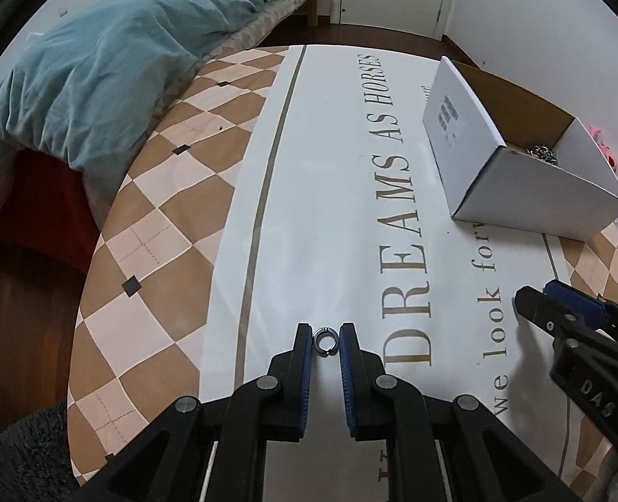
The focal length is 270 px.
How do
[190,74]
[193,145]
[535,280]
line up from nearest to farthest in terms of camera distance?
1. [535,280]
2. [193,145]
3. [190,74]

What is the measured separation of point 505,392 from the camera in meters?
0.107

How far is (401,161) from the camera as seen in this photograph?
0.604 feet

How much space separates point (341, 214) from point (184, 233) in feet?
0.329

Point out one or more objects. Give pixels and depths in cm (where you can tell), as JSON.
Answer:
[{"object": "small dark metal ring", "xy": [326, 342]}, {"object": "teal blanket", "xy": [104, 53]}, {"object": "box", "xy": [508, 171], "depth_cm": 10.9}]

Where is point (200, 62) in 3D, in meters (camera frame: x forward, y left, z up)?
(0.280, 0.156, 0.264)

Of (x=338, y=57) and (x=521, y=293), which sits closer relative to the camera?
(x=521, y=293)

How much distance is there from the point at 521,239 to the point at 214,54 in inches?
18.33

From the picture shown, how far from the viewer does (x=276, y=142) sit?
7.60 inches

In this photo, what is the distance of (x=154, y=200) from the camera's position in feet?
0.563

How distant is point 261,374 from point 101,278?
13.2cm

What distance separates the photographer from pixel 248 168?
0.181 meters

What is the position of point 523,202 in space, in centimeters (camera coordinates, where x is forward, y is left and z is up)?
(12.9, -13.7, 3.3)

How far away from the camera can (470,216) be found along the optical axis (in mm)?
154

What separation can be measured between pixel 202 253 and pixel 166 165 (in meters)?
0.096

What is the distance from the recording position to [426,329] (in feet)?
0.422

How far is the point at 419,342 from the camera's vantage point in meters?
0.125

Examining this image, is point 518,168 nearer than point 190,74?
Yes
